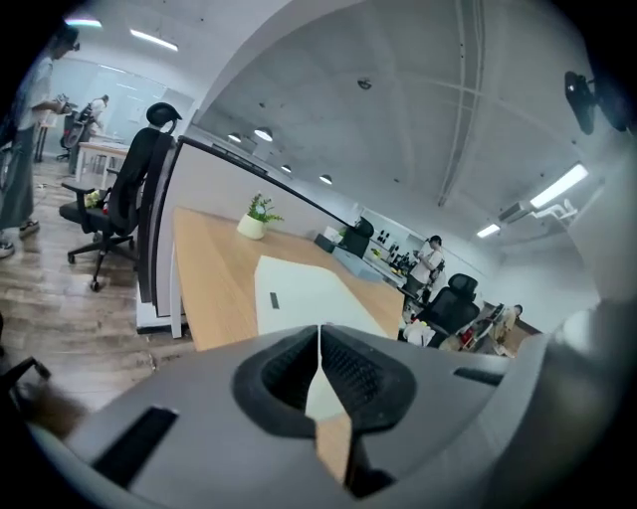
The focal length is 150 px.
Find the real distance, not the image one, between the surface at <189, 291> and the surface at <339, 257>. Measure in cm.
Answer:
87.2
I want to know how far the surface at <203, 162> is from the surface at <272, 308>. Measure in cm.
Answer:
60.8
Estimate the camera's range to the surface at <433, 153>. Measure in cm.
Answer:
250.8
What's the front-to-back distance from the surface at <189, 291> to the surface at <204, 225>, relative to the camera in cm?
Answer:
23.8
Give me the depth of the surface at <272, 308>. Measure in cm.
Answer:
20.2
